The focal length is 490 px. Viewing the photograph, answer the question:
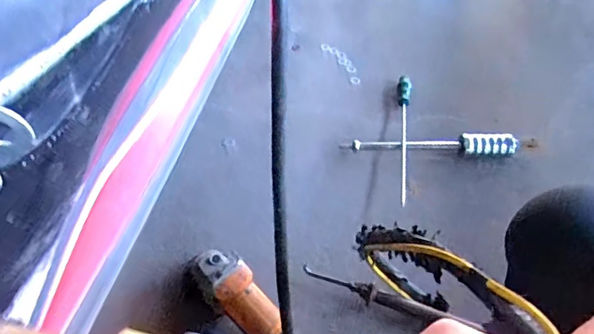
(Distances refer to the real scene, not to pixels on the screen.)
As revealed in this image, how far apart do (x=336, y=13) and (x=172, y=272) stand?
0.81 meters

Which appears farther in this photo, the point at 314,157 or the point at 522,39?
the point at 522,39

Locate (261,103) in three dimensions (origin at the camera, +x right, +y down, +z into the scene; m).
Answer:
(-0.077, -0.137, 1.045)

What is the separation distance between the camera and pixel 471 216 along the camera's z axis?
879 millimetres

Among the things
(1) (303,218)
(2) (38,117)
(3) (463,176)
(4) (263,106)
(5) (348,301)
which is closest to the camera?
(2) (38,117)

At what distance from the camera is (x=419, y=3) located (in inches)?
49.09

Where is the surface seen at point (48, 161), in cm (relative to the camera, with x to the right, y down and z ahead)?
(-12.1, -0.3, 23.7)

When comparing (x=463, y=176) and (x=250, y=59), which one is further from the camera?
(x=250, y=59)

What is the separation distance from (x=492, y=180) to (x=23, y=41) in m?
0.89

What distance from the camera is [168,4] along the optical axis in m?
0.32

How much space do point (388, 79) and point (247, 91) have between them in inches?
13.37

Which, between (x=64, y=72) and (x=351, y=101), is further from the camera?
(x=351, y=101)

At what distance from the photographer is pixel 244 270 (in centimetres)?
70.0

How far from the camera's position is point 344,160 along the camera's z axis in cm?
95.0

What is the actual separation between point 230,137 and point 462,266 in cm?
62.0

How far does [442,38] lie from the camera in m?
1.26

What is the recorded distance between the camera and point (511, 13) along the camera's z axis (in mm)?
1266

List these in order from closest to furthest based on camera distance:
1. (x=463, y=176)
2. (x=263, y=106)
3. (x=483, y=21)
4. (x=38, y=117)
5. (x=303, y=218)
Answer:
1. (x=38, y=117)
2. (x=303, y=218)
3. (x=463, y=176)
4. (x=263, y=106)
5. (x=483, y=21)

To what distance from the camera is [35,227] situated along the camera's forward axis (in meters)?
0.25

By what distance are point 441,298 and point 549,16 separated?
93.0cm

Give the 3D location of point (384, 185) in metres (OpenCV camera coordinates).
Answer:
(0.165, 0.034, 0.919)

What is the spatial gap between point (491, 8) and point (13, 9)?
1.28 m

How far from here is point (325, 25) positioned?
1.22 meters
